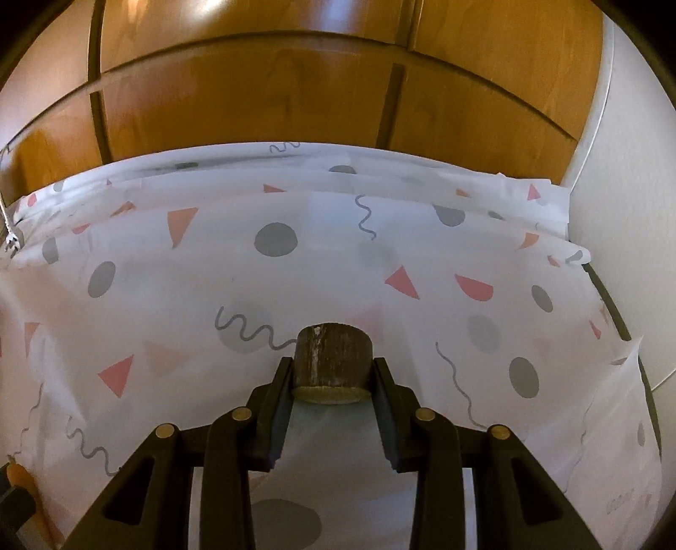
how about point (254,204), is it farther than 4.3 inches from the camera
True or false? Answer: true
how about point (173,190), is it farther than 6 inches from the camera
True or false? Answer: true
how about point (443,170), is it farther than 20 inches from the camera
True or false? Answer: false
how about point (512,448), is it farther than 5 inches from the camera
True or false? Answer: false
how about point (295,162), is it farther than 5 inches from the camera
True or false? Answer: true
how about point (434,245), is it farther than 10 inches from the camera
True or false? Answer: false
